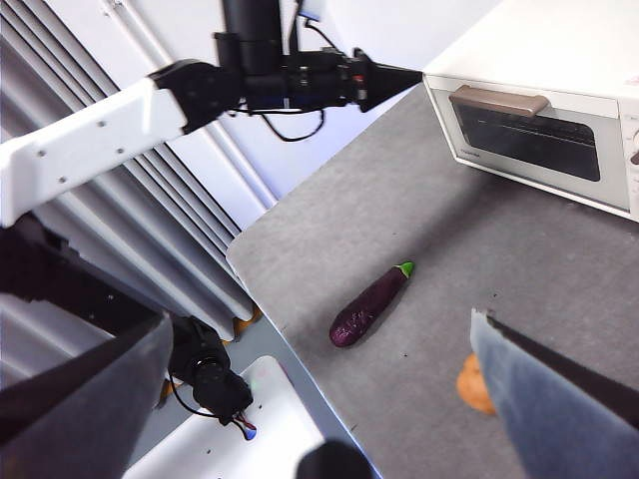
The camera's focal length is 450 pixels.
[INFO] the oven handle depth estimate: 514 mm.
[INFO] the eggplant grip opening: 39 mm.
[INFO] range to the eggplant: 627 mm.
